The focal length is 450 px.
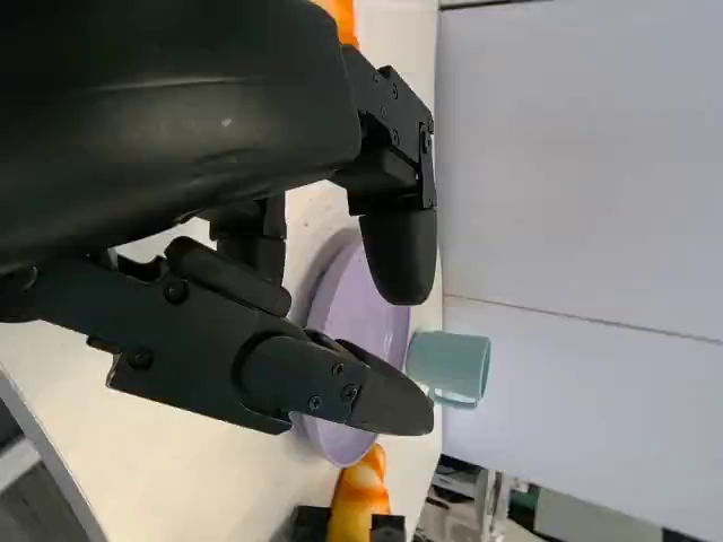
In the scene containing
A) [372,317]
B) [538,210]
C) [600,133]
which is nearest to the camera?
[372,317]

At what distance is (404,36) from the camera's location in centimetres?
45.8

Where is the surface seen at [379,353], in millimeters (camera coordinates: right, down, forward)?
(12, 83, 455)

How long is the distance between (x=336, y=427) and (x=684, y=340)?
18.26 inches

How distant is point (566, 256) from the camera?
58.8cm

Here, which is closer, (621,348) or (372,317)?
(372,317)

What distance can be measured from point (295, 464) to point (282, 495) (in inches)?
0.91

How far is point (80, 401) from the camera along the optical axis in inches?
6.82

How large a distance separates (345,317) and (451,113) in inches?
13.46

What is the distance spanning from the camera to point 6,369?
0.483ft

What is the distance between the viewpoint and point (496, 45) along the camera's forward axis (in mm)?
520

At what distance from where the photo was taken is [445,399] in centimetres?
60.2

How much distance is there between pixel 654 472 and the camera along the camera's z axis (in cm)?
67.0

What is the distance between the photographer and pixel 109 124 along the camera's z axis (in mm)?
55

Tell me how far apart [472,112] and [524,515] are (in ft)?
6.15

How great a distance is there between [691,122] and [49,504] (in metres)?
1.25

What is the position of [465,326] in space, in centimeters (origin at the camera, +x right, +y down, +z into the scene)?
(16.0, 8.8, 72.4)

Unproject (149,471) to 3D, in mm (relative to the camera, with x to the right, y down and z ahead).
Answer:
(-104, 95, 210)

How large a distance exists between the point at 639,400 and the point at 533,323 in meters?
0.18

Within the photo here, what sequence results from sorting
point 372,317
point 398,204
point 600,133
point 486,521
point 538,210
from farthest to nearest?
point 486,521, point 538,210, point 600,133, point 372,317, point 398,204

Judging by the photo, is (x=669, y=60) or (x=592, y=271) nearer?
(x=669, y=60)

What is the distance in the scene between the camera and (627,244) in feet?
1.78

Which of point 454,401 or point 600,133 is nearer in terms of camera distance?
point 600,133
